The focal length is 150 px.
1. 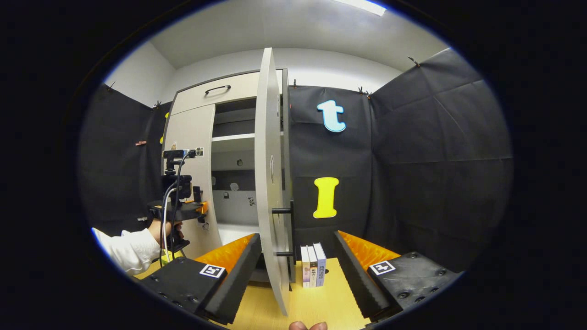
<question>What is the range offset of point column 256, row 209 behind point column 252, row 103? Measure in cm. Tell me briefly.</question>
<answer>23.3 centimetres behind.</answer>
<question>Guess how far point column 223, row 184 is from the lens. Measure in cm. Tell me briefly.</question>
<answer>69.6 centimetres or so.</answer>
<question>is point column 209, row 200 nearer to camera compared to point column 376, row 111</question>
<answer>yes</answer>
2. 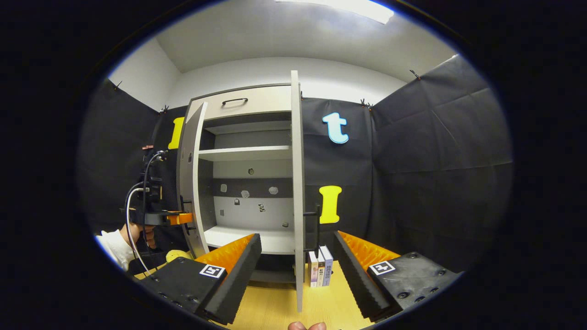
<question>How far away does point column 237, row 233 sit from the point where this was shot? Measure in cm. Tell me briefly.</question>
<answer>Roughly 64.7 centimetres.</answer>
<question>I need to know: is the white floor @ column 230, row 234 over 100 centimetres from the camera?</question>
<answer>no</answer>
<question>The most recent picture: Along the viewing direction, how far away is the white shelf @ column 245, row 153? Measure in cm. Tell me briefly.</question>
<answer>About 54.7 centimetres.</answer>
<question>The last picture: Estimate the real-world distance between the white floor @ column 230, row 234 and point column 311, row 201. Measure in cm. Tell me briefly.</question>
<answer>Somewhere around 50.1 centimetres.</answer>
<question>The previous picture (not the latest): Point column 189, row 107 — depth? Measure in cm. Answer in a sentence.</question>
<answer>It's 41.0 centimetres away.</answer>
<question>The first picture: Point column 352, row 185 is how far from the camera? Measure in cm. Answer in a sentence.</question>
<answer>The depth is 81.6 centimetres.</answer>
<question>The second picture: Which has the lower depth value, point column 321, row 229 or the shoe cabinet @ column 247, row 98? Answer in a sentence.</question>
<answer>The shoe cabinet @ column 247, row 98 is in front.</answer>
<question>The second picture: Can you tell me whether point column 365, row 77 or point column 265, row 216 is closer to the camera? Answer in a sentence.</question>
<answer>The closer one is point column 265, row 216.</answer>
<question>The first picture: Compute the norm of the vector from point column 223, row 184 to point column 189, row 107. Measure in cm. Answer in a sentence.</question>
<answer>I get 45.8 centimetres.</answer>
